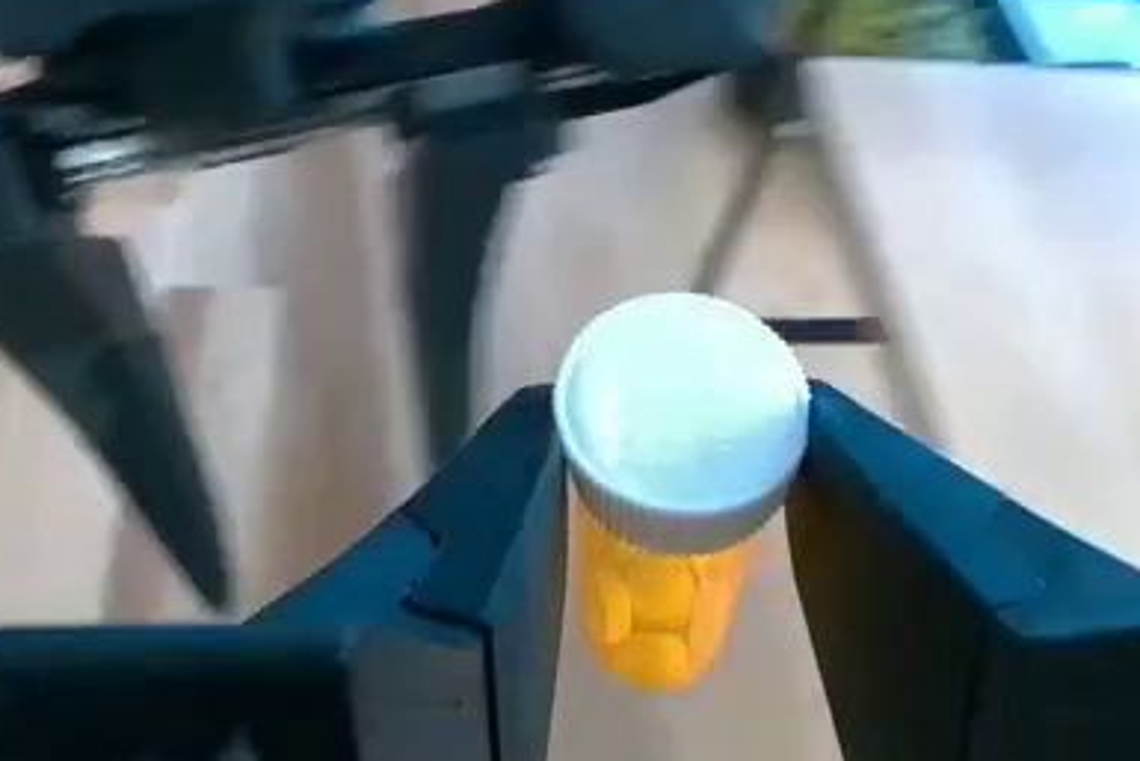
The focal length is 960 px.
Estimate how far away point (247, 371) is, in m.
0.350
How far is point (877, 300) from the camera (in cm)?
23.2
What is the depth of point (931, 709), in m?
0.067
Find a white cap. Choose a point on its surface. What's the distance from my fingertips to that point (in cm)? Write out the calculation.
Where the fingertips would meet: pixel (684, 423), depth ≈ 10.9 cm
White cap: pixel (679, 395), depth ≈ 9.7 cm
Forward = object depth - fingertip depth = 9.7 - 10.9 = -1.2 cm
Right of the fingertips ≈ -0.2 cm
Down from the fingertips ≈ -0.5 cm
Total distance = √(forward² + right² + down²) = √((-1.2)² + (-0.2)² + (-0.5)²) = 1.3 cm
